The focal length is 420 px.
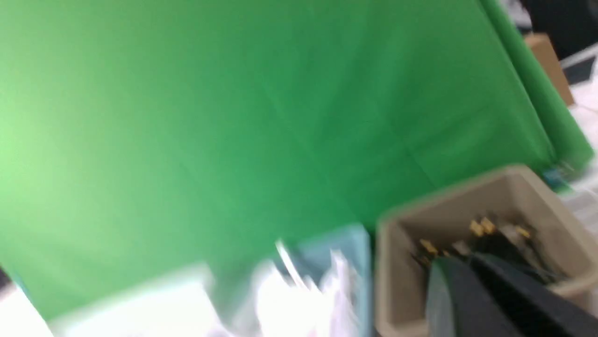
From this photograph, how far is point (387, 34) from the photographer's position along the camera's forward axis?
22.97 inches

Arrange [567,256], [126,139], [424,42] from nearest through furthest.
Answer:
[567,256] < [424,42] < [126,139]

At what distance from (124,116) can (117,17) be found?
0.492 feet

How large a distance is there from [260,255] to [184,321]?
0.171 meters

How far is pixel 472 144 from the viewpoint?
63.6 centimetres

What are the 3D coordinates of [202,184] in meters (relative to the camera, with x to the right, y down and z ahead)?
(-0.174, 0.013, 0.706)

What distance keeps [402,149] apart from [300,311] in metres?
0.282

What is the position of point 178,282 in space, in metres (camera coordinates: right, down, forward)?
(-0.227, 0.187, 0.750)

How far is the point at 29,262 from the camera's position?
84.6cm

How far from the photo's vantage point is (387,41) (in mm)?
586

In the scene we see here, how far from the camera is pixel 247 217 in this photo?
2.355ft

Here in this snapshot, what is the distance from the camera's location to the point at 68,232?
0.795 m

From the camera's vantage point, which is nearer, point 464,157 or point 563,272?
point 563,272

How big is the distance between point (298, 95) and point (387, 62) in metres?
0.136

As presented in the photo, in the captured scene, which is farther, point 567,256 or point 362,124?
point 362,124

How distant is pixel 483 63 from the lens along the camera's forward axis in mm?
584

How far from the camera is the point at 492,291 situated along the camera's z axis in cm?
9.0

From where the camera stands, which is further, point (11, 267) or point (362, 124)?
point (11, 267)

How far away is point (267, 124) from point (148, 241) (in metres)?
0.324

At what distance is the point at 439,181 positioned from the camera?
0.666 metres

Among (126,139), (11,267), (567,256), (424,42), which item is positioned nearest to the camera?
(567,256)

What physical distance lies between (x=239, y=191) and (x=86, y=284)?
0.397 metres

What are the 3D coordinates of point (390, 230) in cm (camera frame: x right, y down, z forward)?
(12.7, 8.4, 64.9)
